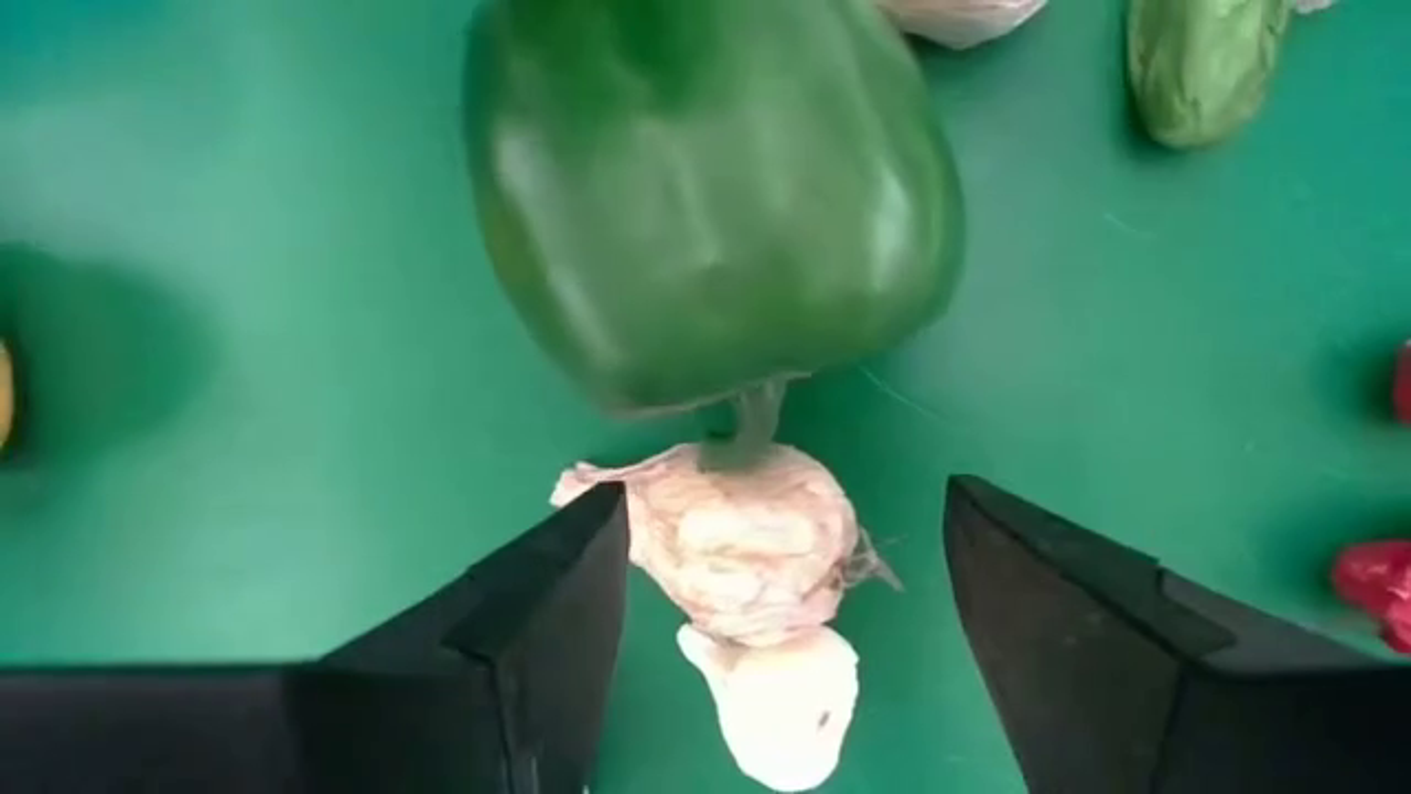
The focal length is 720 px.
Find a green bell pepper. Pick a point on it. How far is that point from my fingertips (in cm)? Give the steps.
Where the fingertips would meet: at (773, 518), depth ~ 10.9 cm
Green bell pepper: at (713, 166), depth ~ 9.4 cm
Ahead = object depth - fingertip depth = 9.4 - 10.9 = -1.5 cm
Right of the fingertips ~ -0.9 cm
Down from the fingertips ~ -4.9 cm
Straight-line distance = sqrt(ahead**2 + right**2 + down**2) = sqrt((-1.5)**2 + (-0.9)**2 + (-4.9)**2) = 5.2 cm
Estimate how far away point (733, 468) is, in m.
0.144
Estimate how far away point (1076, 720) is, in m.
0.073
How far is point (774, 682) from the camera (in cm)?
14.3
